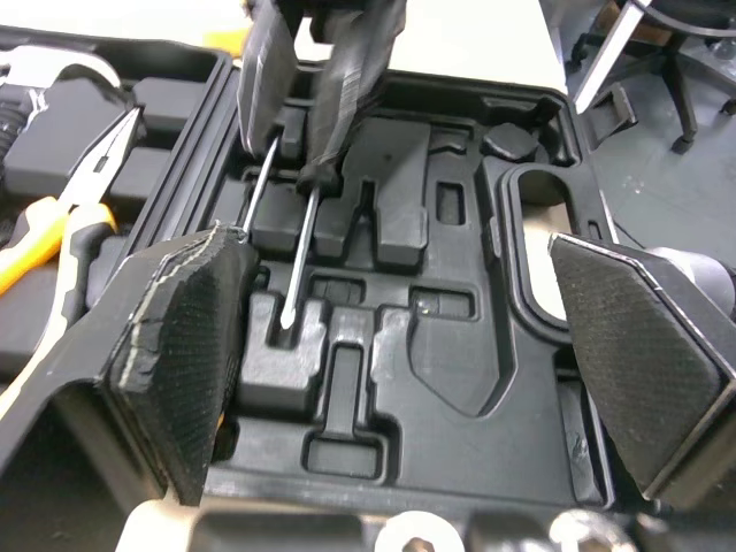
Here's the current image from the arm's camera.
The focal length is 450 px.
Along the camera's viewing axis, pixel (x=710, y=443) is 60 millimeters out.
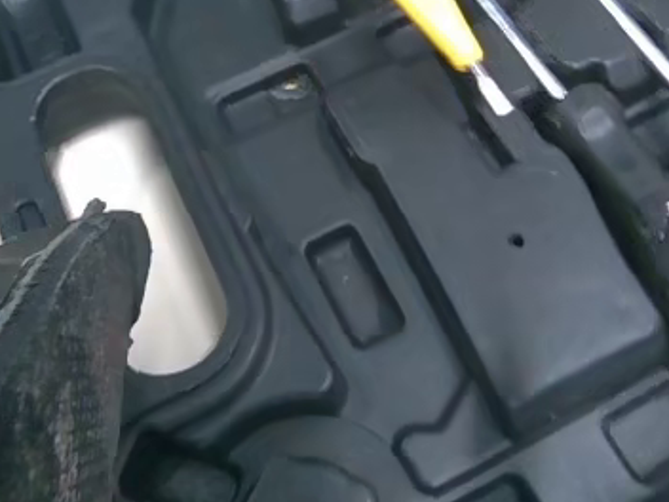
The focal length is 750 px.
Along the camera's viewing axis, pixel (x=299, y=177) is 183 millimeters out.
